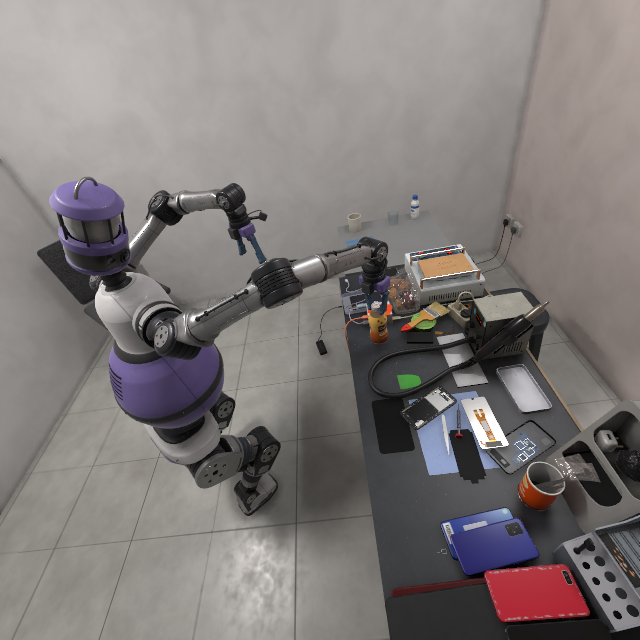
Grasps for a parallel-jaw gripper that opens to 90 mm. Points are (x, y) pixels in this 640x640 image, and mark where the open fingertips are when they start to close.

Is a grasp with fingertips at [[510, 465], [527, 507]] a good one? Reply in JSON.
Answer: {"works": false, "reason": "slips"}

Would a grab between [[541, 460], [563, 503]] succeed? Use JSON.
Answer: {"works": true}

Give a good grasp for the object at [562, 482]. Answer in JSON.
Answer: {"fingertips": [[520, 468], [564, 499]]}

